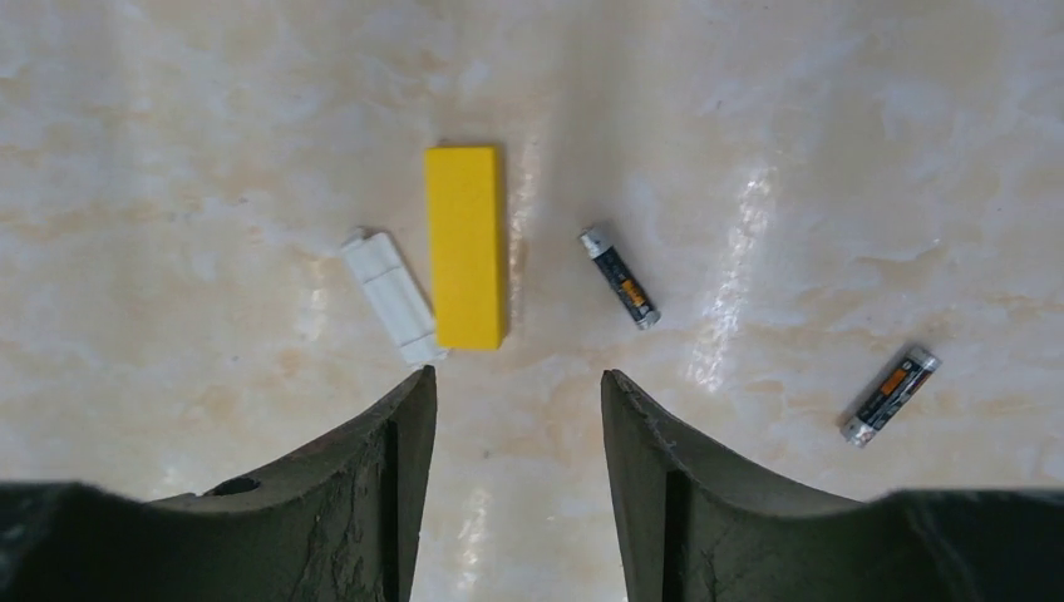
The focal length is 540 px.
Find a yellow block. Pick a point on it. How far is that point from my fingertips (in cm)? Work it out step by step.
Where the fingertips would meet: pixel (517, 379), depth ≈ 14.9 cm
Yellow block: pixel (463, 174), depth ≈ 18.9 cm
Forward = object depth - fingertip depth = 18.9 - 14.9 = 4.0 cm
Right of the fingertips ≈ -2.0 cm
Down from the fingertips ≈ -6.6 cm
Distance = √(forward² + right² + down²) = √(4.0² + (-2.0)² + (-6.6)²) = 8.0 cm
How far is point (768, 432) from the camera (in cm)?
21.6
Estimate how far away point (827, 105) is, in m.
0.177
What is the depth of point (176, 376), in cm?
25.3
